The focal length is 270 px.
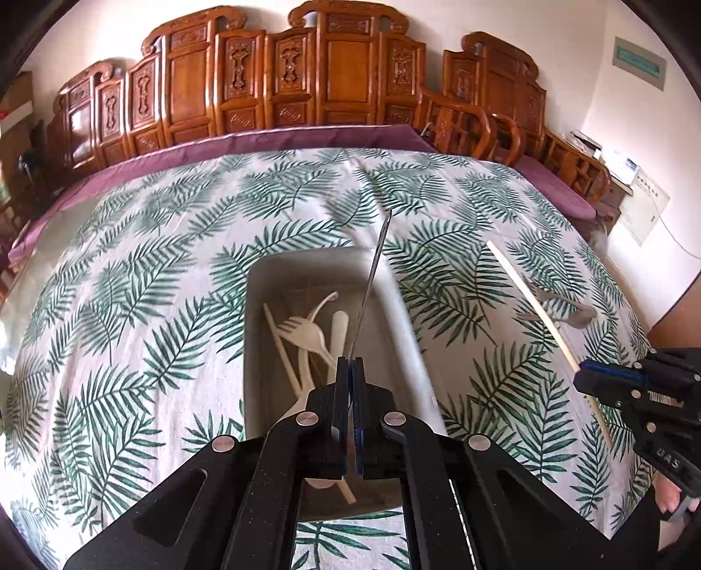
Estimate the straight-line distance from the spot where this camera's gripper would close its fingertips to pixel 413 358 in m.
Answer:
0.072

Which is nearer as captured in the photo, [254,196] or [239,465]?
[239,465]

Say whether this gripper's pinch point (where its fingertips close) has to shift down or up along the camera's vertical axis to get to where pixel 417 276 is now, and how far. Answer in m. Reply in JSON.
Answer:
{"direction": "up", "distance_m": 0.060}

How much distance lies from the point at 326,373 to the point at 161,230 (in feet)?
1.088

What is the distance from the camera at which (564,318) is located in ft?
0.914

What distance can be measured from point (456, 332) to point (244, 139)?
1.011 m

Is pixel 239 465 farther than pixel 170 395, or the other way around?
pixel 170 395

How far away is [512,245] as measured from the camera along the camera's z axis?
1.186ft

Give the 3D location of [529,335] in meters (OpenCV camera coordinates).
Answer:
(0.206, 0.042, 0.260)

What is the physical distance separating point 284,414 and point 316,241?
20.7cm

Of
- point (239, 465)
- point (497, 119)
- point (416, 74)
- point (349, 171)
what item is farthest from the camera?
point (416, 74)

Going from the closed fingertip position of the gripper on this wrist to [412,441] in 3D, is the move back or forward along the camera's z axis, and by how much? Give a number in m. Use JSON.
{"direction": "back", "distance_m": 0.062}

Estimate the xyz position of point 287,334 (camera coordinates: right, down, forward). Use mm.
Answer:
(-54, 31, 228)

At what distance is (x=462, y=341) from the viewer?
9.87 inches

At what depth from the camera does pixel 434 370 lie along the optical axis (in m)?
0.229

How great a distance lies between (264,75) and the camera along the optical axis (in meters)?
0.791

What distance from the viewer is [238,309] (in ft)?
0.834

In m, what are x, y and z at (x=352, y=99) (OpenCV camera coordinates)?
(0.012, -0.851, 0.927)

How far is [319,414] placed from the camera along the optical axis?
86 mm

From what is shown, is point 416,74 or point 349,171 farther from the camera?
point 416,74

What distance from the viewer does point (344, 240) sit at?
324mm

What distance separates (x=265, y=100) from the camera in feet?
2.828

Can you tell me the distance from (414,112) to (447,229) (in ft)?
3.225

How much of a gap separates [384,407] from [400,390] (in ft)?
0.433

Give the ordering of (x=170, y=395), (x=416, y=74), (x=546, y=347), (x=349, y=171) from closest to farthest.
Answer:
(x=170, y=395) < (x=546, y=347) < (x=349, y=171) < (x=416, y=74)

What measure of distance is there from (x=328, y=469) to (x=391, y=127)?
1217 mm

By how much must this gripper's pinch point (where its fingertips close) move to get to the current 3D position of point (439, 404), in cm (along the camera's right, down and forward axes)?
(7.6, 5.5, 7.8)
